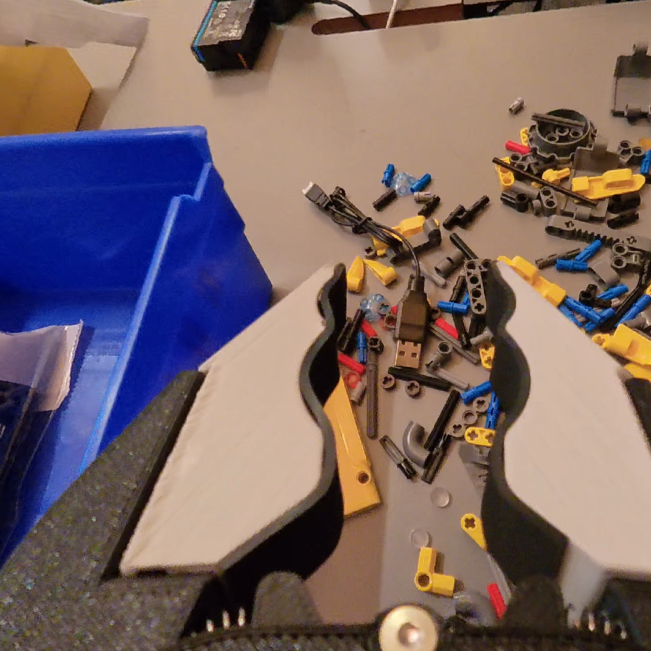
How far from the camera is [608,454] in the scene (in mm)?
71

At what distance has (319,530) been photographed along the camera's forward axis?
0.073 meters

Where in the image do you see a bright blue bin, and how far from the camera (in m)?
[20, 220], 0.279 m

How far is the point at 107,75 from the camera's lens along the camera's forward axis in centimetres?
53.8

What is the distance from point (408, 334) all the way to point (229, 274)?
3.43 inches

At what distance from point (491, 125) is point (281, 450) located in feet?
0.939

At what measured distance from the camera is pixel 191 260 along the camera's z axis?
20.0 centimetres

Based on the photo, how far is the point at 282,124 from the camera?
0.355 metres

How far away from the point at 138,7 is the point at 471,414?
51.2cm

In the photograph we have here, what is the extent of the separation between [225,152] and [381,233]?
0.150 m

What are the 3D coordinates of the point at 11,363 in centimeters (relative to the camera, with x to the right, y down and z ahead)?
(-15.3, 1.9, 28.7)

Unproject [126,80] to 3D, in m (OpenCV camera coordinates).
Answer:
(-0.150, -0.195, 0.430)

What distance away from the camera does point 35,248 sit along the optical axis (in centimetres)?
29.8

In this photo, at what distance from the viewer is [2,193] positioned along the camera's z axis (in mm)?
263

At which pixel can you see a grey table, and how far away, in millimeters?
(274, 93), 373 millimeters

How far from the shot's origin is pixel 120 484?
0.080 meters
